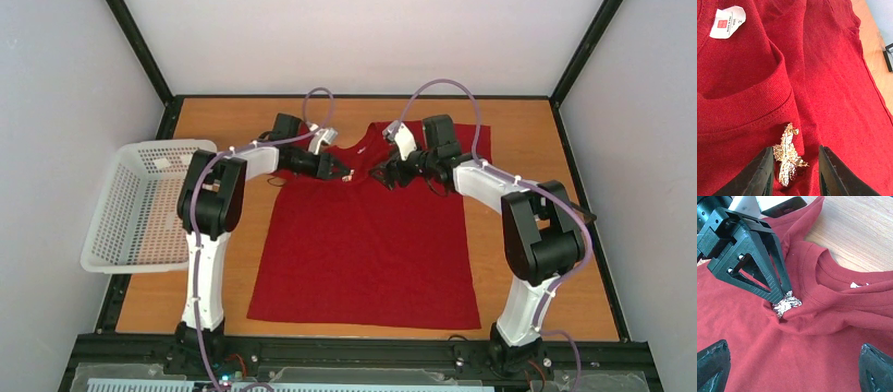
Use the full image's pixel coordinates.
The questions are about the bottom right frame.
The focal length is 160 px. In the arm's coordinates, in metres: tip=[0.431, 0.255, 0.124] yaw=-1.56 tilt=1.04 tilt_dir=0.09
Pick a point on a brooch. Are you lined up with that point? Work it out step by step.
Brooch: pixel (786, 304)
Spot straight below the gripper: (807, 368)
Offset right in the picture ~ -0.021 m
Offset up in the picture ~ 0.073 m
Picture right, in the arm's axes = (cos(yaw), sin(yaw)) = (cos(-1.56), sin(-1.56)) = (0.011, -1.000)
Picture up, in the arm's axes = (-sin(yaw), cos(yaw)) = (1.000, 0.011)
Move = offset right * picture right + offset up * picture up = -0.021 * (0.011, -1.000) + 0.073 * (1.000, 0.011) = (0.073, 0.022) m
New position = tip + move = (0.431, 0.255) + (0.073, 0.022) = (0.504, 0.277) m
Length of the move = sqrt(0.073**2 + 0.022**2) = 0.076 m
Lined up (within 0.02 m)? 0.076 >= 0.02, so no
